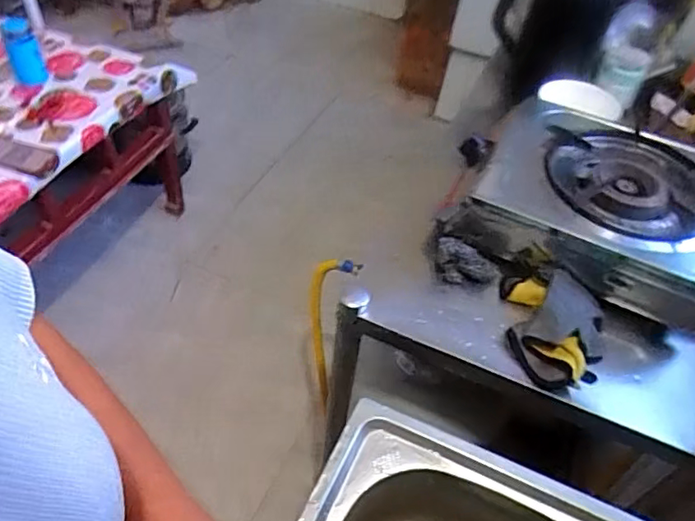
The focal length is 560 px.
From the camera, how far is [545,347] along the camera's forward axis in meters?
0.670

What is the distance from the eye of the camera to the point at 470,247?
764 millimetres

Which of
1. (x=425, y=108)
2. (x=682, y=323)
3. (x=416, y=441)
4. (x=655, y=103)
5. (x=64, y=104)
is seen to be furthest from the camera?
(x=425, y=108)

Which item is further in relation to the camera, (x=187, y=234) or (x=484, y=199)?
(x=187, y=234)

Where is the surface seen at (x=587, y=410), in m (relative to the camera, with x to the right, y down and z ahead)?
(0.277, 0.174, 0.648)

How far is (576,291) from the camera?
2.304 ft

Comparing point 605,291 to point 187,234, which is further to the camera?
point 187,234

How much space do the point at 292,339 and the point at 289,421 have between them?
24.8 centimetres

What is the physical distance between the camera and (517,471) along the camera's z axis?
591 millimetres

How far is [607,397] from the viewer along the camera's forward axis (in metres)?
0.657

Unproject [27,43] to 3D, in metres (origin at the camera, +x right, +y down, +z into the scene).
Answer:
(-0.866, -0.588, 1.485)

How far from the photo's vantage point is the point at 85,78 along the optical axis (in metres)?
1.512

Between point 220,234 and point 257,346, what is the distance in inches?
18.95

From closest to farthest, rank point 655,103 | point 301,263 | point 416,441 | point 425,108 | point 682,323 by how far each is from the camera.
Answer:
point 416,441, point 682,323, point 655,103, point 301,263, point 425,108

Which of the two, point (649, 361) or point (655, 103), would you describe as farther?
point (655, 103)

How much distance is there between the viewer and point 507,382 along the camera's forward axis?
66.6 centimetres

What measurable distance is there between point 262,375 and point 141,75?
84.9cm

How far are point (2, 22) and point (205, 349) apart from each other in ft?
3.449

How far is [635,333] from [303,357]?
0.887 metres

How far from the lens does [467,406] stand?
0.908 m

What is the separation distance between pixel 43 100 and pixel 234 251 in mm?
703

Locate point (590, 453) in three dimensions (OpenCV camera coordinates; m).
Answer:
(0.538, 0.429, 1.247)

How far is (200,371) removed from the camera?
1457 mm
